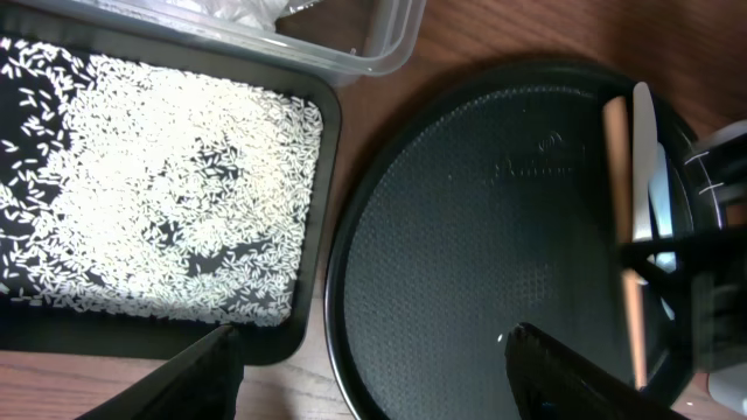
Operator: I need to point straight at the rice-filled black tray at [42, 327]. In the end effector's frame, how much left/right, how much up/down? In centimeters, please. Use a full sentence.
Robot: Aligning the claw with the rice-filled black tray at [42, 327] in the gripper's frame takes 21.2 centimeters to the left and 9.9 centimeters down.
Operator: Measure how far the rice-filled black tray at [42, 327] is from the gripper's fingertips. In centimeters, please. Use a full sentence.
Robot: From the end effector fingertips to the rice-filled black tray at [42, 327] it is 25.8 centimeters.
